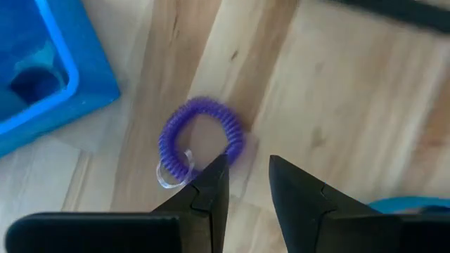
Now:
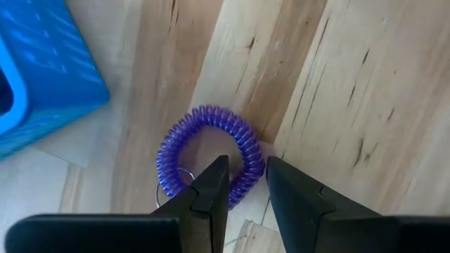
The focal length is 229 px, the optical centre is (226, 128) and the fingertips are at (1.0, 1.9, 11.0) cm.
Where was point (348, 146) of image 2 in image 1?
[308, 133]
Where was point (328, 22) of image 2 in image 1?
[290, 43]
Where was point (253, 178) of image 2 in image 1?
[235, 158]
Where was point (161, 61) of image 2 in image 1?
[163, 67]
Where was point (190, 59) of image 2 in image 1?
[187, 66]
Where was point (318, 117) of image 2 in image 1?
[285, 110]
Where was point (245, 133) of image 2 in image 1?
[229, 120]
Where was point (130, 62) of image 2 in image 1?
[138, 68]
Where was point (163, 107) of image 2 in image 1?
[163, 102]
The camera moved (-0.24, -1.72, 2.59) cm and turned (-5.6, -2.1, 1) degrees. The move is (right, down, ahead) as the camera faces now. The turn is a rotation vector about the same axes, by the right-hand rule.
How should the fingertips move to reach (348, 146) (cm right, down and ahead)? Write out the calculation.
Match in image 1: (308, 133)
Lens distortion: small
With the camera's turn undone = (308, 133) rotated by (5.6, 2.1, -1) degrees = (318, 109)
Disparity in y = 109 - 146 = -37 px
Pixels from centre = 109 - 128 = -19 px
Depth = (focal length * move down - pixels from centre * move ahead) / disparity = (229 * (-1.72) - (-19) * 2.59) / (-37) = (-393.88 - (-49.21)) / (-37) = -344.67 / (-37) = 9.3 cm
Right of the camera = (x - centre x) * depth / focal length = (348 - 226) * 9.3 / 229 = 5.0 cm
Down from the camera = (y - centre y) * depth / focal length = (146 - 128) * 9.3 / 229 = 0.7 cm
Offset = (right, down, depth) - fingertips = (5.0, 0.7, 9.3) - (1.0, 1.9, 11.0) = (4.0, -1.2, -1.7) cm
Between the fingers? maybe
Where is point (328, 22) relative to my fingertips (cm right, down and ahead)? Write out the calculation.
Match in image 1: (290, 43)
Lens distortion: small
With the camera's turn undone = (290, 43) rotated by (5.6, 2.1, -1) degrees = (300, 14)
Disparity in x = 300 - 328 = -28 px
Pixels from centre = 300 - 226 = 74 px
Depth = (focal length * move right - pixels from centre * move ahead) / disparity = (229 * (-0.24) - 74 * 2.59) / (-28) = (-54.96 - 191.66) / (-28) = -246.62 / (-28) = 8.8 cm
Right of the camera = (x - centre x) * depth / focal length = (328 - 226) * 8.8 / 229 = 3.9 cm
Down from the camera = (y - centre y) * depth / focal length = (22 - 128) * 8.8 / 229 = -4.1 cm
Offset = (right, down, depth) - fingertips = (3.9, -4.1, 8.8) - (1.0, 1.9, 11.0) = (2.9, -6.0, -2.2) cm
Between the fingers? no
